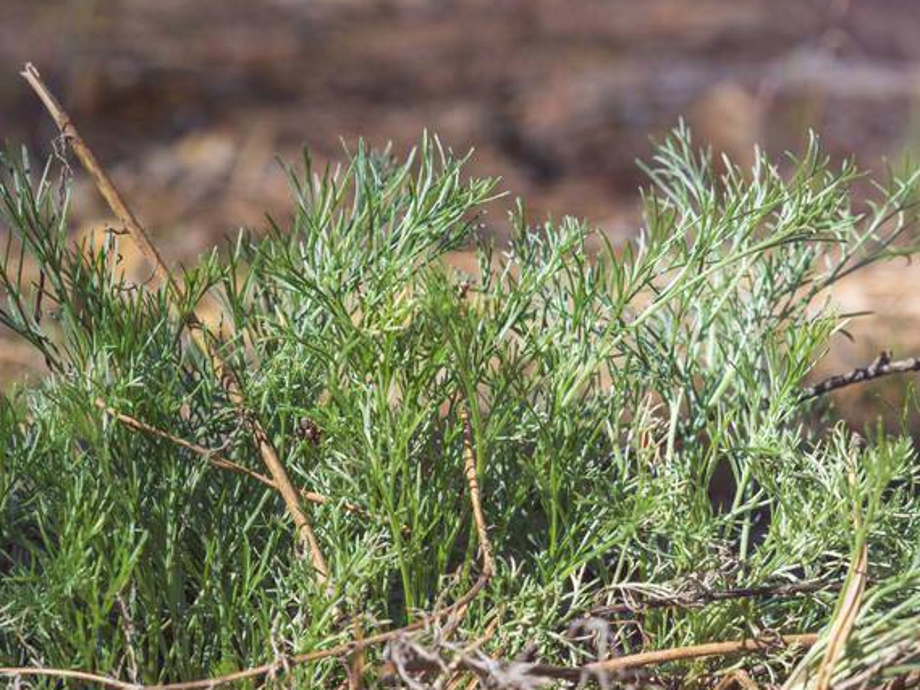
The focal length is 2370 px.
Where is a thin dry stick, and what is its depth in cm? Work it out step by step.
Position in the image: (191, 320)
Edges: (33, 62), (325, 579)
Size in the image = √((325 − 33)² + (579 − 62)²) = 594 px
True size ≈ 13.7 cm
Distance from the camera = focal length × true size / size in the image = 2370 × 13.7 / 594 = 54.7 cm
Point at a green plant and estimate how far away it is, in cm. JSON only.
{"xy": [409, 495], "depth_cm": 56.0}
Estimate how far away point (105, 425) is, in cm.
55.3
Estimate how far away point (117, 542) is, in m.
0.542
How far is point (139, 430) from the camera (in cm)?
56.1
